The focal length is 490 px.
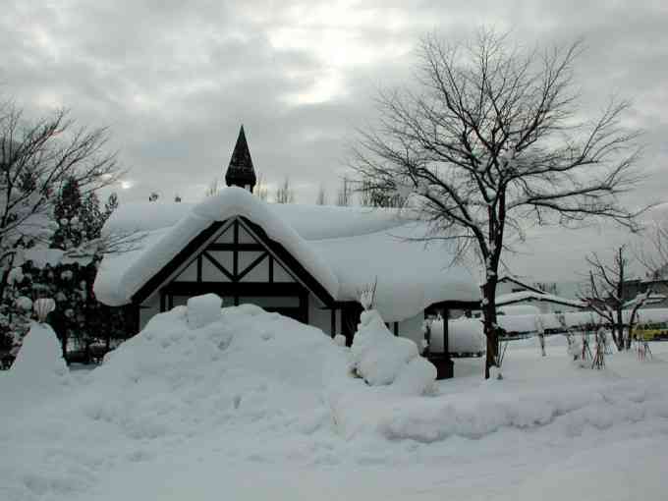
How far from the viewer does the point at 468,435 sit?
5906 millimetres

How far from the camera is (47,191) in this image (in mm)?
11367

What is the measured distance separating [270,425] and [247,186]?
14.1 metres

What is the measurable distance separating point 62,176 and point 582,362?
12.6m

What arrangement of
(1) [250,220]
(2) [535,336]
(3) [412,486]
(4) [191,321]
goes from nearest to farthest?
1. (3) [412,486]
2. (4) [191,321]
3. (1) [250,220]
4. (2) [535,336]

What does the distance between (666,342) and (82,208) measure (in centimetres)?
2929

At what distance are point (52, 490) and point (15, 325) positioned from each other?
42.6 ft

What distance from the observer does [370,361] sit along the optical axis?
797 cm

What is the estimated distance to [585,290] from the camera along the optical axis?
23.1 meters

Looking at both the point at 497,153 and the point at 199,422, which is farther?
the point at 497,153

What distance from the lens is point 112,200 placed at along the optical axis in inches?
892

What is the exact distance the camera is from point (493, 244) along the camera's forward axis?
12305mm

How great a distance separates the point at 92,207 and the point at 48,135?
34.9ft

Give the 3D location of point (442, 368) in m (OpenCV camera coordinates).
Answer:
(3.28, 3.58, 14.88)

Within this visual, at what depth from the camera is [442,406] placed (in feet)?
20.1

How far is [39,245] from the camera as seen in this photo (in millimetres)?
11000

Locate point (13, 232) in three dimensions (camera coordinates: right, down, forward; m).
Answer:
(-6.59, -0.37, 10.11)

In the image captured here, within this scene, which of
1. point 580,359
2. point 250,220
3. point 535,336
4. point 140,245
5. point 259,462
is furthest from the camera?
point 535,336

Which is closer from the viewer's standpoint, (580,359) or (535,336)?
(580,359)

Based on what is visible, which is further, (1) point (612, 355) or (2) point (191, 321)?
(1) point (612, 355)

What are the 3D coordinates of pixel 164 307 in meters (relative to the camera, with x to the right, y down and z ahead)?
(-4.86, 1.65, 14.09)

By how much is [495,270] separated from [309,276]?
478 cm

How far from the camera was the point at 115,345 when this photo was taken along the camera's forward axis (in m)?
21.5
